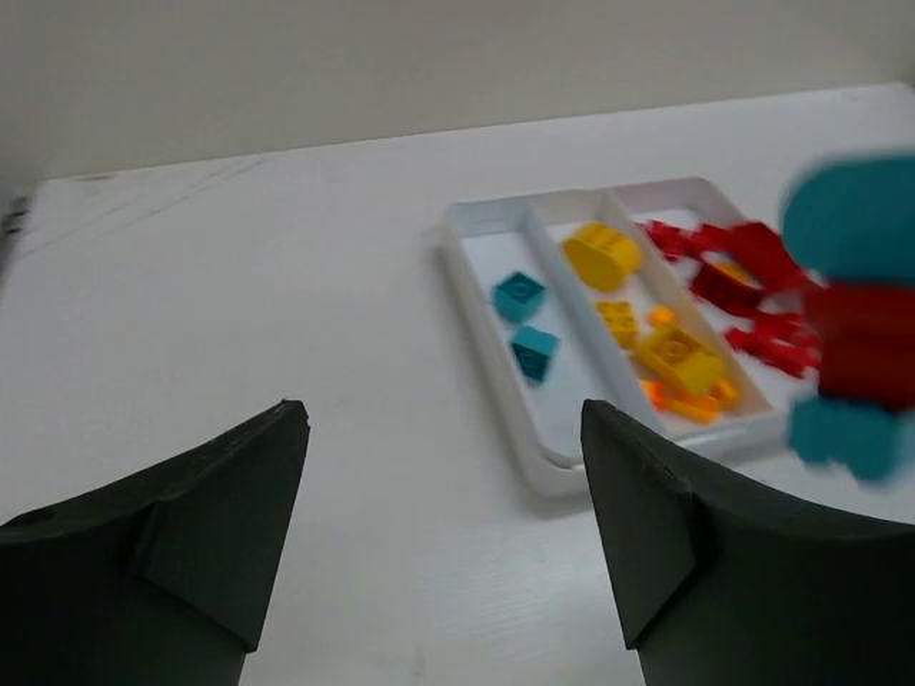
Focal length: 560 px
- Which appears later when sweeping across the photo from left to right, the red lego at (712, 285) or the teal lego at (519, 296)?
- The red lego
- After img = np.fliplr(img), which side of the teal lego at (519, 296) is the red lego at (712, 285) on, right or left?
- Left
